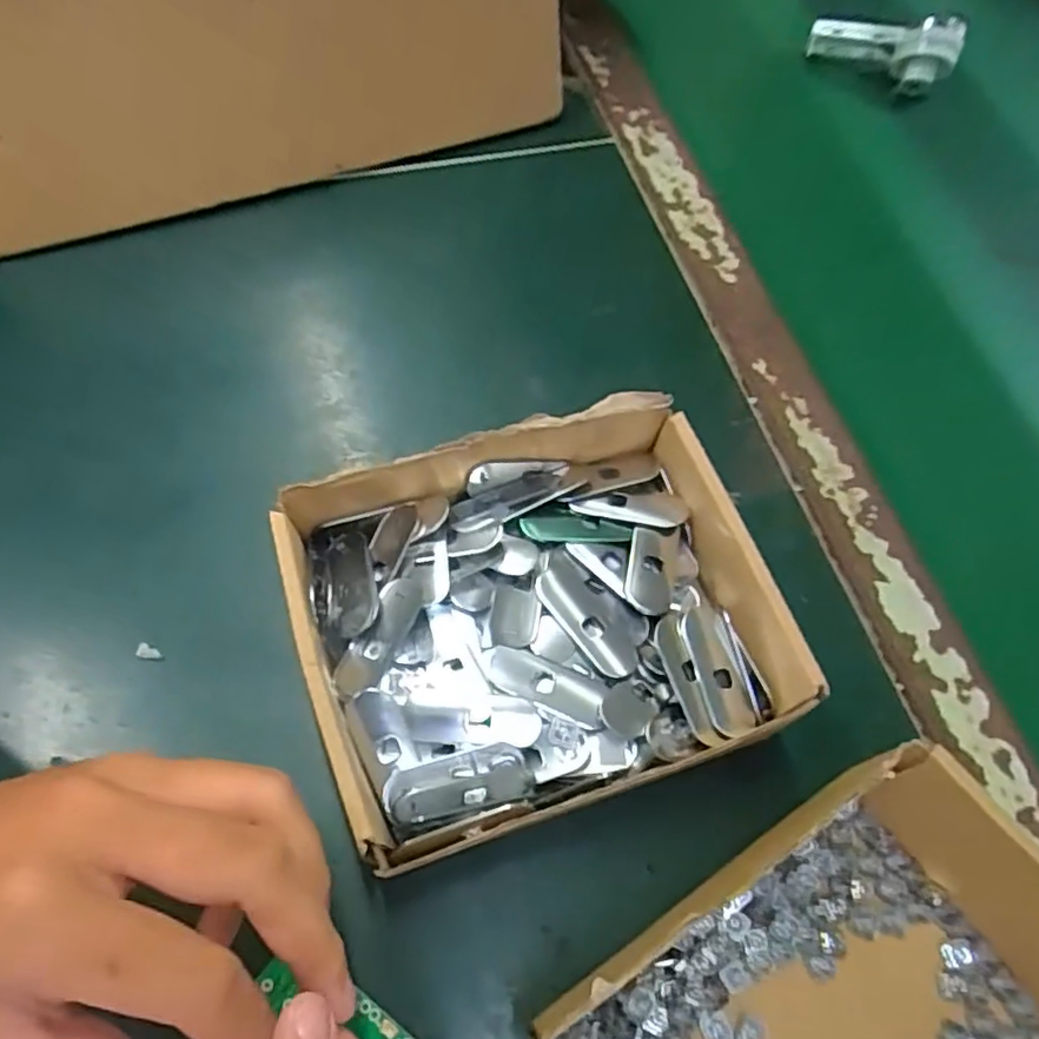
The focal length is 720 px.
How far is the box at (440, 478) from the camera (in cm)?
27.7
